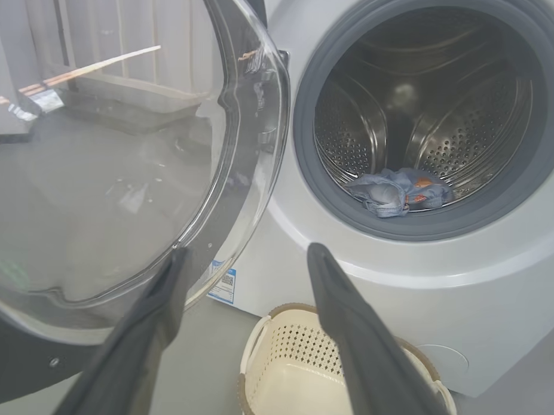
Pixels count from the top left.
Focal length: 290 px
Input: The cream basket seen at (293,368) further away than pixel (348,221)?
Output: Yes
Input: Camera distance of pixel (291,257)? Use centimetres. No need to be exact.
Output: 52 centimetres
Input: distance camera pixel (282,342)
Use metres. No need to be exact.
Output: 0.55 metres
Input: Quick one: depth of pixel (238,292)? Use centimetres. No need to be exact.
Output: 61 centimetres
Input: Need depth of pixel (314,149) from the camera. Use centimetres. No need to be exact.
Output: 45 centimetres
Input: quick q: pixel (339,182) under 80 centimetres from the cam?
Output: Yes
